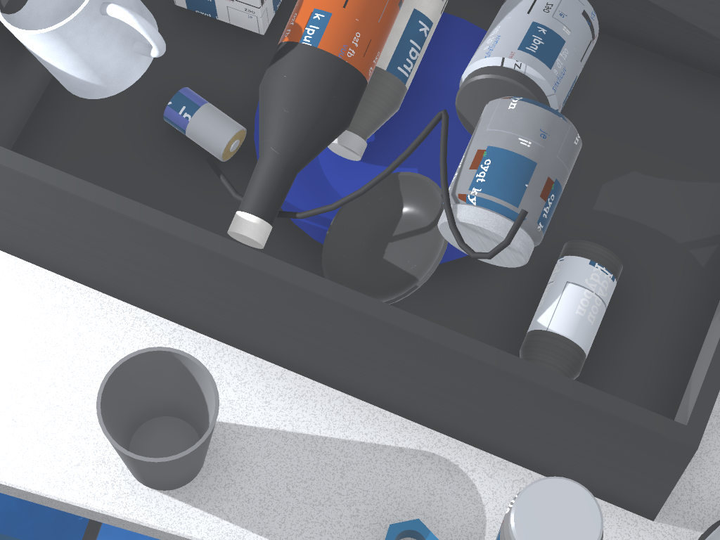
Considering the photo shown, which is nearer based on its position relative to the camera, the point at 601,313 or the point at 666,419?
the point at 666,419

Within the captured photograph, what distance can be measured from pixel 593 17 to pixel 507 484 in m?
0.38

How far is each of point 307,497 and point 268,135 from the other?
0.907 ft

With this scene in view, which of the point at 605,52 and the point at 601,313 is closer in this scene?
the point at 601,313

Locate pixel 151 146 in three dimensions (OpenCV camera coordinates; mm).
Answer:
(-170, -101, 1584)

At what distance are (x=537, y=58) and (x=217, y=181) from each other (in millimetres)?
280

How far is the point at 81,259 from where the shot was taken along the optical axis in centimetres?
148.6

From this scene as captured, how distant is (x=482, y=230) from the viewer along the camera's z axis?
4.604 ft

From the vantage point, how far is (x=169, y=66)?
1615 millimetres

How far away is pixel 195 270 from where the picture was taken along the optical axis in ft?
4.63

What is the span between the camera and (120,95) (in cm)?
160.2

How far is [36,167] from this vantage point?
54.56 inches

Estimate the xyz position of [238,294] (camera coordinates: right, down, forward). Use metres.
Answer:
(-0.089, 0.018, 1.418)

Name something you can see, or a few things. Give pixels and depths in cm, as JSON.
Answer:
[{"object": "bottle", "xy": [391, 74], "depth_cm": 155.2}, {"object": "jar", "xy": [511, 178], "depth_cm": 140.6}]

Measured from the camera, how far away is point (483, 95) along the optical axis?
1493 mm

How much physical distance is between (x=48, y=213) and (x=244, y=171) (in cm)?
20.4

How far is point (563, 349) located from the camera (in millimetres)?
1472
